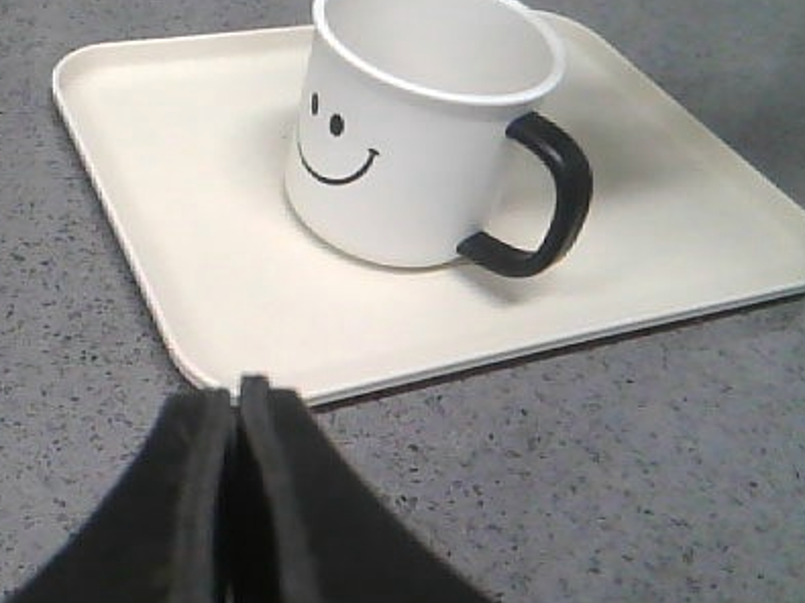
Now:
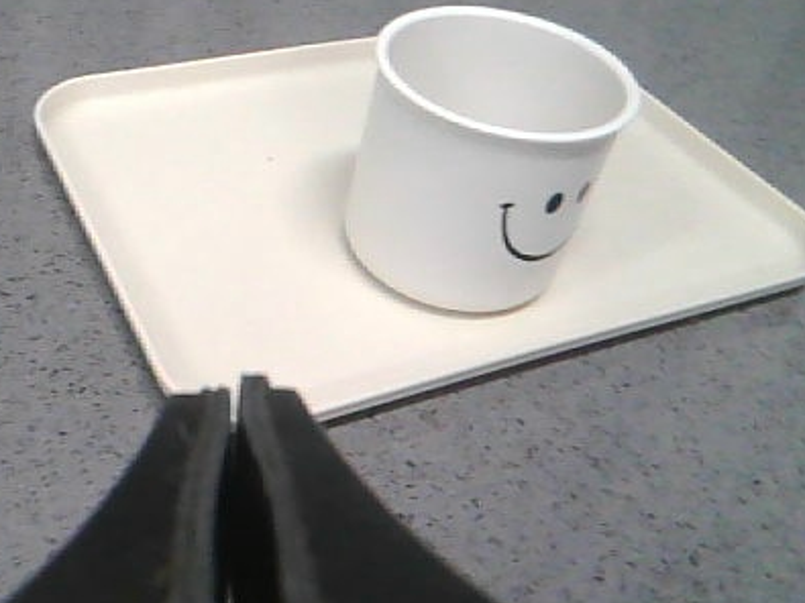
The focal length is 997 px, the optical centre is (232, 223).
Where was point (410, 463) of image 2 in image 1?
[414, 447]
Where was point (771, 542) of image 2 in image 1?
[763, 541]
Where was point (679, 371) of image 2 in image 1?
[680, 369]
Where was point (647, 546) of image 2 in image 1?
[642, 539]
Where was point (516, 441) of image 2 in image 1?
[518, 431]
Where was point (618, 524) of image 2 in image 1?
[615, 516]
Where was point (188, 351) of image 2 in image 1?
[200, 324]
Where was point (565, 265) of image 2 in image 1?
[573, 259]
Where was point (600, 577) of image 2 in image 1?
[596, 569]
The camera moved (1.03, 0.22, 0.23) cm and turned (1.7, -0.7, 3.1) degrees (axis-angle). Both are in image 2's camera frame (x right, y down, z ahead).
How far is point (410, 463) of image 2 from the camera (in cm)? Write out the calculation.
Same point in image 1: (414, 447)
Lens distortion: small
With the camera's turn undone = (414, 447) rotated by (-1.7, 0.7, -3.1) degrees = (441, 468)
Parallax in x = 441 - 410 = 31 px
Pixels from centre = 441 - 232 = 209 px
Depth = (focal length * move right - pixels from centre * move ahead) / parallax = (997 * 1.03 - 209 * 0.23) / 31 = (1026.91 - 48.07) / 31 = 978.84 / 31 = 31.6 cm
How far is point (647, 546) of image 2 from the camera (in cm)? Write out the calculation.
Same point in image 1: (642, 539)
Lens distortion: small
With the camera's turn undone = (642, 539) rotated by (-1.7, 0.7, -3.1) degrees = (678, 550)
Parallax in x = 678 - 647 = 31 px
Pixels from centre = 678 - 232 = 446 px
Depth = (focal length * move right - pixels from centre * move ahead) / parallax = (997 * 1.03 - 446 * 0.23) / 31 = (1026.91 - 102.58) / 31 = 924.33 / 31 = 29.8 cm
